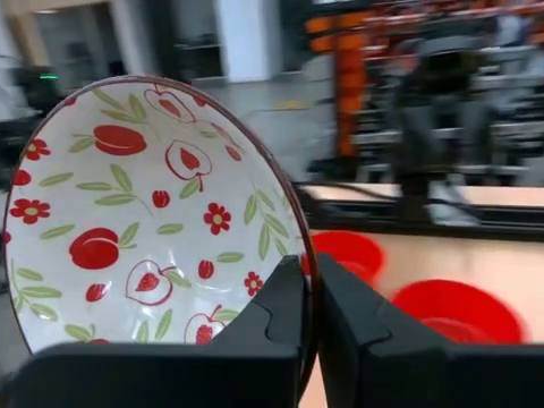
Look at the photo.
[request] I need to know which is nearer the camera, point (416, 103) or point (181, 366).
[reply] Point (181, 366).
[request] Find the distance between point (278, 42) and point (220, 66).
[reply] 29.4 in.
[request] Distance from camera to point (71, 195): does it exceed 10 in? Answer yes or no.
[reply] No.
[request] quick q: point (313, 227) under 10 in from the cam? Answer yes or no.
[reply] No.
